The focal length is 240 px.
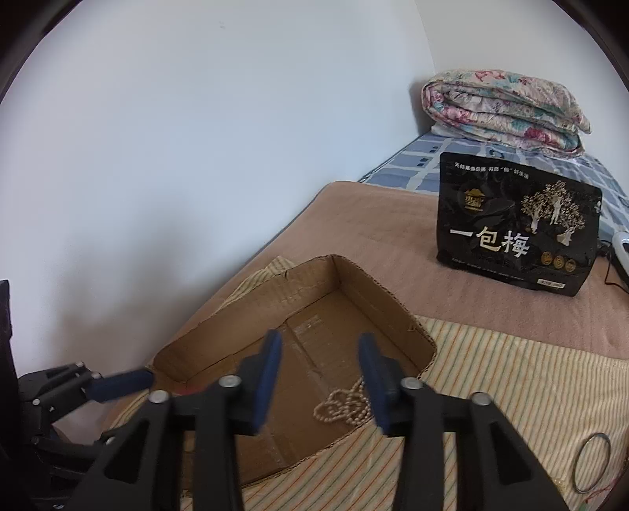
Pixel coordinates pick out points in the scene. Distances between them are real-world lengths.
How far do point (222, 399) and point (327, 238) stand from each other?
14.35 inches

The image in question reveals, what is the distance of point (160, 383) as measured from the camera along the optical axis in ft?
0.699

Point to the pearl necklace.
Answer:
(344,405)

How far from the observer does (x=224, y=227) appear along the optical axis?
38.6 cm

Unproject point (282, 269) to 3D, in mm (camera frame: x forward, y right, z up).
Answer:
(369, -51, 5)

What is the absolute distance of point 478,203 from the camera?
0.234 m

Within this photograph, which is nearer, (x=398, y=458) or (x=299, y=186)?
(x=398, y=458)

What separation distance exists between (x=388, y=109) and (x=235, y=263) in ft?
2.258

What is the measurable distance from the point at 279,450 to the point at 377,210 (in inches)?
16.20

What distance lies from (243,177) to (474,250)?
0.375m

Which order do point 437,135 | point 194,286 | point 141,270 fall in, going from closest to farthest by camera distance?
point 141,270
point 194,286
point 437,135

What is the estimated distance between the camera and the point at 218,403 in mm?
64

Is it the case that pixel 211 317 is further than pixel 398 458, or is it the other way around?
pixel 211 317

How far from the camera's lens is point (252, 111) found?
34.3cm

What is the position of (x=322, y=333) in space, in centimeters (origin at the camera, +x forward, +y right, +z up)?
(26.3, 0.7, -6.7)

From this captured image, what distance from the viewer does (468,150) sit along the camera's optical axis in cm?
62.7

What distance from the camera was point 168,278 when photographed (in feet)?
1.090

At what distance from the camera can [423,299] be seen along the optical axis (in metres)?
0.273
